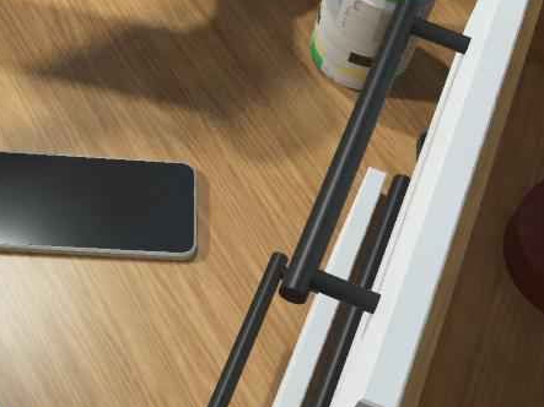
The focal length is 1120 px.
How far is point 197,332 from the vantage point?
74.4 cm

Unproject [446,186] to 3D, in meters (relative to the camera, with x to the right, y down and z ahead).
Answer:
(0.059, -0.006, 0.384)

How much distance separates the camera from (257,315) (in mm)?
675

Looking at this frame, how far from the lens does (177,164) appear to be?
0.800 metres

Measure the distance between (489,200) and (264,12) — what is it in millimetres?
426

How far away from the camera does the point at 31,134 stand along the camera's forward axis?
0.803 metres

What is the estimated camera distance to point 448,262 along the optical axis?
39.2 centimetres

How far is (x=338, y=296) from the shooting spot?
0.414 metres

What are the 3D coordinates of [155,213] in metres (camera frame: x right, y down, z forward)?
(-0.081, 0.007, 0.776)

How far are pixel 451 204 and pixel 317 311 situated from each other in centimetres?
25.9

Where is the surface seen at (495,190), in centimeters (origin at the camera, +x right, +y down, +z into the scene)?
(10.2, -0.6, 51.6)

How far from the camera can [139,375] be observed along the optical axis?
2.367ft

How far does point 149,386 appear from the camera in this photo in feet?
2.358

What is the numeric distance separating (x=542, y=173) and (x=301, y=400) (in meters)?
0.178

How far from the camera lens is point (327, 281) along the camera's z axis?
41.3 cm

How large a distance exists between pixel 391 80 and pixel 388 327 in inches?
5.82
